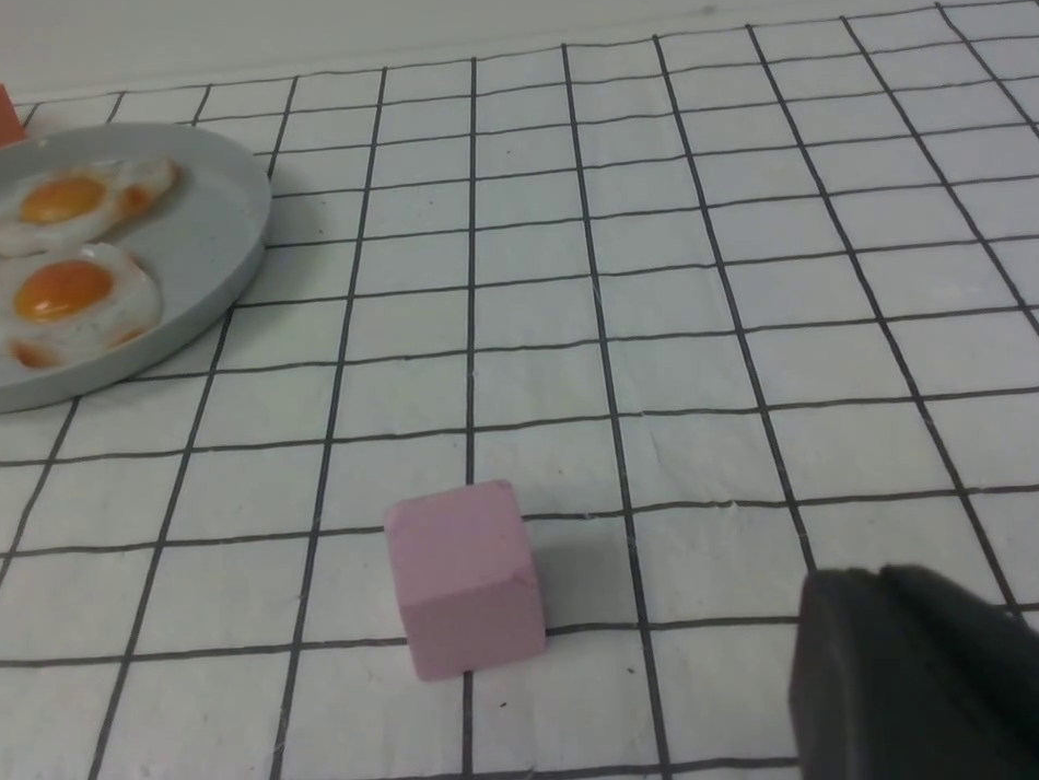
(1) Width of the pink cube at (x=466, y=577) greater than 5cm?
Solution: Nope.
